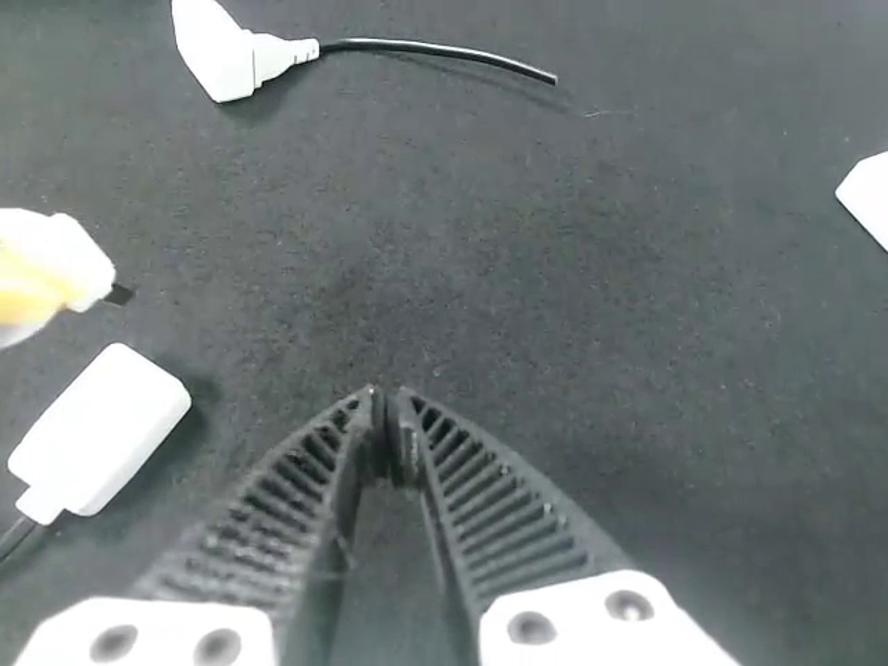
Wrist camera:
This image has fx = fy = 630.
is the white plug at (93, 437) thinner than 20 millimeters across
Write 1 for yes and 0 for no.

0

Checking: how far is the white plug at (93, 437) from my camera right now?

197 millimeters

